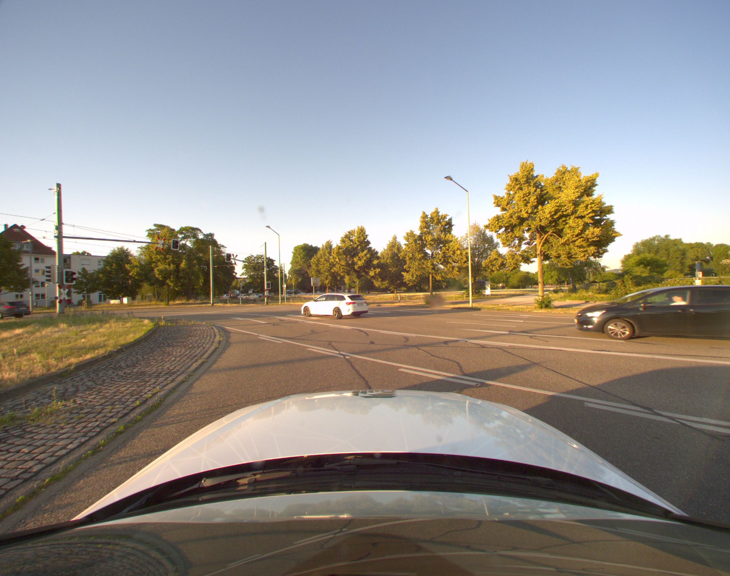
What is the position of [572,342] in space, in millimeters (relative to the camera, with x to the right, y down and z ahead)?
(5615, 1555, 7593)

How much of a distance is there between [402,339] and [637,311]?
687 centimetres

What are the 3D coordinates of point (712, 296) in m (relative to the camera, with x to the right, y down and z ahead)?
(9.10, 0.28, 7.25)

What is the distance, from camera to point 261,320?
1533 centimetres

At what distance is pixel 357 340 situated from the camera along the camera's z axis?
8.50 metres

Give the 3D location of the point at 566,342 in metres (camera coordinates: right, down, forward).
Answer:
(5.53, 1.56, 7.68)

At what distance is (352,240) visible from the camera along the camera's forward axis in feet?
113

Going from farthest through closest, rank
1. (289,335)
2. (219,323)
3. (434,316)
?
(434,316) → (219,323) → (289,335)

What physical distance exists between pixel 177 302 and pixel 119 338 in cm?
4695

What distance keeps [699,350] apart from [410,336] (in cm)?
705

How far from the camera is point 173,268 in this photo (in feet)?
125

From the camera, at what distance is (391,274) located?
127 feet

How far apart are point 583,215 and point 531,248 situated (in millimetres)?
3993

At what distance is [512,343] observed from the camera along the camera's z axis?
7735 mm

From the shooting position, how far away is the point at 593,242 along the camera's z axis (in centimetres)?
1774

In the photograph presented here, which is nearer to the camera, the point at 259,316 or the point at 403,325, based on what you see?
the point at 403,325

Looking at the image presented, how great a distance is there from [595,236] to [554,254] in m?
2.30

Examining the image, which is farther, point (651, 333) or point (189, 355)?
point (651, 333)

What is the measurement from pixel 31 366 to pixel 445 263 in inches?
1013

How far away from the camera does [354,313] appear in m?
14.7

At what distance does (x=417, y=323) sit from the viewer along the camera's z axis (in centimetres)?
1249

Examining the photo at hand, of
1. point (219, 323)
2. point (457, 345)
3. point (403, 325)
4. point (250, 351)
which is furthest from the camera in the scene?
point (219, 323)

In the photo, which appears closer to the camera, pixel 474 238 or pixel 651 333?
pixel 651 333
